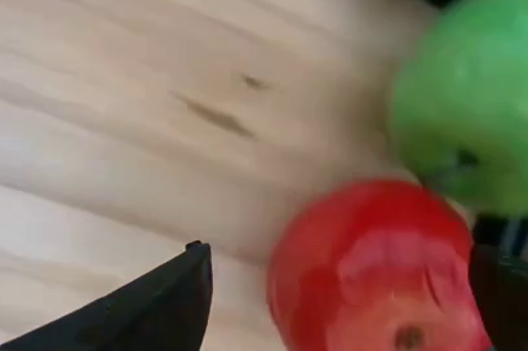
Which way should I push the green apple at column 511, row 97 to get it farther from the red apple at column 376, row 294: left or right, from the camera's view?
right
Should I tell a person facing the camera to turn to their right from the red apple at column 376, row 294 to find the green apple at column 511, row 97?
no
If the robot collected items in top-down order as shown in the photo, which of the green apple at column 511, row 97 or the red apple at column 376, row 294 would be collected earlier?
the green apple
